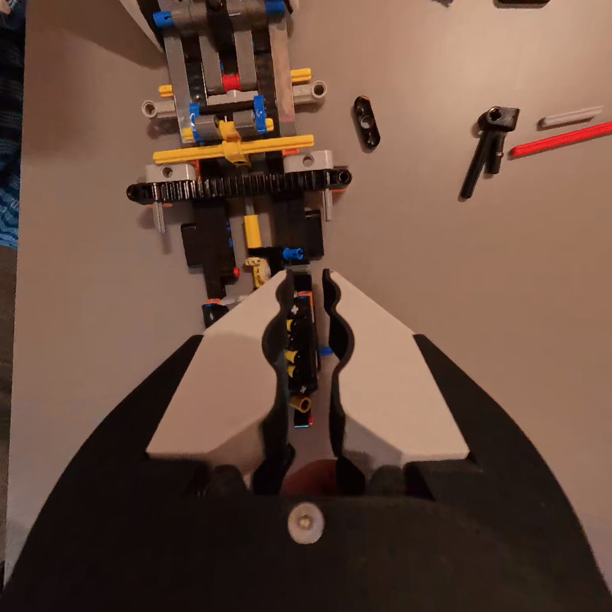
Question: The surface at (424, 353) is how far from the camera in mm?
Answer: 88 millimetres

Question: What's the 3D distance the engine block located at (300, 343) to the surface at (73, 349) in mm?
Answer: 148 millimetres

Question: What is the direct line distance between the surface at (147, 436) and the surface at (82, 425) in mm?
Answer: 191 millimetres

